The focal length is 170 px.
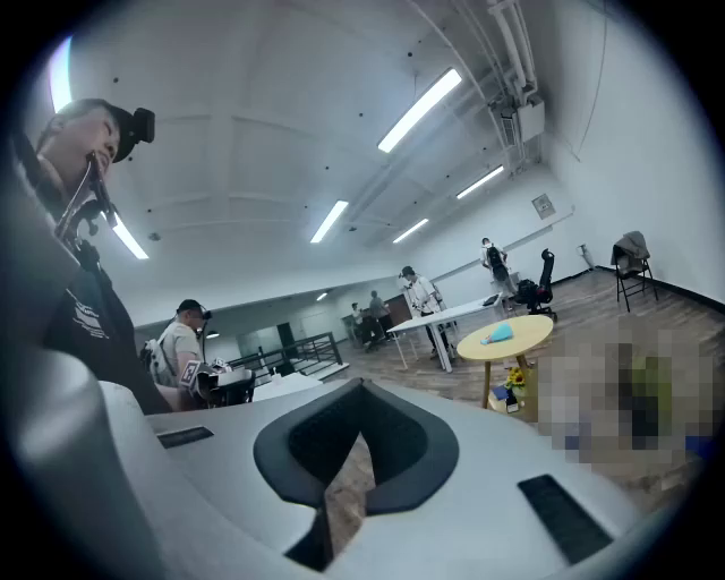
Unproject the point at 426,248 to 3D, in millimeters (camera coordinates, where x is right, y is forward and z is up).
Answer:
(2612, 6405, 1641)

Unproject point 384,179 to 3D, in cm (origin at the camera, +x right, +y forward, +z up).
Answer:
(55.1, 346.5, 250.8)

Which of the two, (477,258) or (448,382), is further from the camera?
(477,258)

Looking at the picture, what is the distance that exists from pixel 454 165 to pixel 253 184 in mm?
4776

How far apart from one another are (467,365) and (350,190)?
4.36 meters

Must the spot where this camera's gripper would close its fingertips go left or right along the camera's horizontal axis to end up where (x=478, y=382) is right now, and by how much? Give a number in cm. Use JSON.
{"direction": "right", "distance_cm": 147.0}

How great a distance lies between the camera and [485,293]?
4.94 meters

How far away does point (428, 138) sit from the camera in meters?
2.55

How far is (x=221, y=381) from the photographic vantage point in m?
0.29

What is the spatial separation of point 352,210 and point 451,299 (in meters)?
4.65

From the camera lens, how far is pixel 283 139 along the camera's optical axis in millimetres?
2176

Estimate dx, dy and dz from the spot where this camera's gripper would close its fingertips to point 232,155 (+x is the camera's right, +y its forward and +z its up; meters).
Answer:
(-2.161, 1.948, 2.345)

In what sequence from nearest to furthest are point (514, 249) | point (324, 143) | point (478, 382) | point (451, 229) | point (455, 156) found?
point (478, 382) → point (324, 143) → point (455, 156) → point (514, 249) → point (451, 229)

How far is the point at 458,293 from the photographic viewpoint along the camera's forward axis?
5709 mm

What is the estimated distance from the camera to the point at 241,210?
3270 millimetres

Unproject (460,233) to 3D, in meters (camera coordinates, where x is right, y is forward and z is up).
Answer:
(3.488, 5.311, 1.962)

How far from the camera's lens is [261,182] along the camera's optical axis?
9.310 feet

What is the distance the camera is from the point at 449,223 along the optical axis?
5555 millimetres

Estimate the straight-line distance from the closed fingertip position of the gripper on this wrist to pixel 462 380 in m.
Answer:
2.57

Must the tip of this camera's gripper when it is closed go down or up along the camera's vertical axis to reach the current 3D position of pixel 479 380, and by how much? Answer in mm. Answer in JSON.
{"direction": "down", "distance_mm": 1077}

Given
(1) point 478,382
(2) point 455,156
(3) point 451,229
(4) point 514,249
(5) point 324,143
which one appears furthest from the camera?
(3) point 451,229

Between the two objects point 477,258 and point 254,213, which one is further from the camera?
point 477,258

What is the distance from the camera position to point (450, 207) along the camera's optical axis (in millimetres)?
5175

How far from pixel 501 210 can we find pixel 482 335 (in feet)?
17.76

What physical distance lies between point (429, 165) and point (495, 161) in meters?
1.85

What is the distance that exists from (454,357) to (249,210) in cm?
528.9
